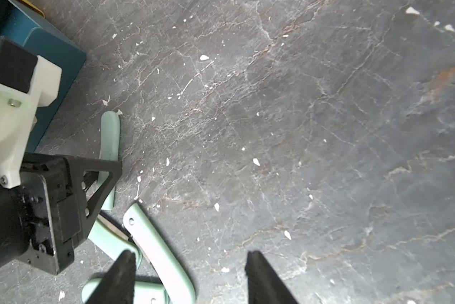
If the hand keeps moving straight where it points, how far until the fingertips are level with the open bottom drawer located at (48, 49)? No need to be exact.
Approximately 20 cm

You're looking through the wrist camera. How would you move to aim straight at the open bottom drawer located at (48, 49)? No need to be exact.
Left 16 cm / up 4 cm

